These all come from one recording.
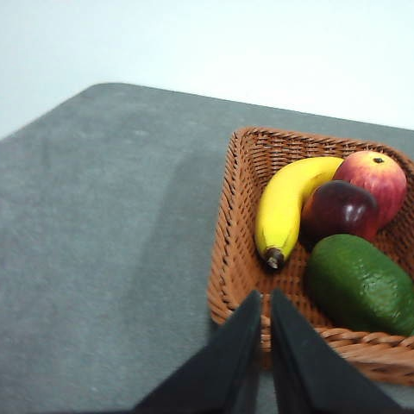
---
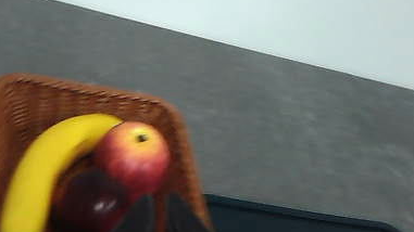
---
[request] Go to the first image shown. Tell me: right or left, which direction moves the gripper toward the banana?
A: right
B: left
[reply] A: right
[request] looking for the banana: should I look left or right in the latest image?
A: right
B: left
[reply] B: left
